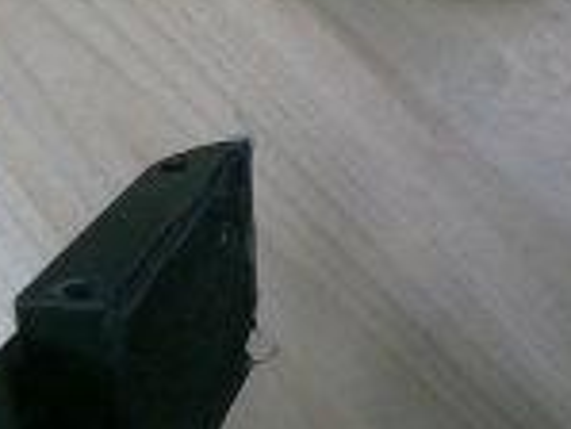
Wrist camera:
### distance camera the spot at pixel column 465, row 266
Reply in plain English.
Approximately 0.130 m.

### From the spot at pixel column 477, row 377, how far is the spot at pixel column 465, row 266? Reply in plain English.
It's about 0.017 m.

### Give the depth of the spot at pixel column 266, row 415 relative to the camera. Reply in plain English.
It's roughly 0.130 m from the lens.

### What distance separates the spot at pixel column 205, row 112 from the camera? Reply in plain English.
Maybe 0.142 m.

### camera to the spot at pixel column 477, row 377 longer than camera to the spot at pixel column 139, row 40?
No.

### From where this photo was taken, how far away is the spot at pixel column 212, row 74? Reply in plain English.
0.143 m or so.

### what depth is the spot at pixel column 74, row 124 at
Reply in plain English.
0.144 m or so.

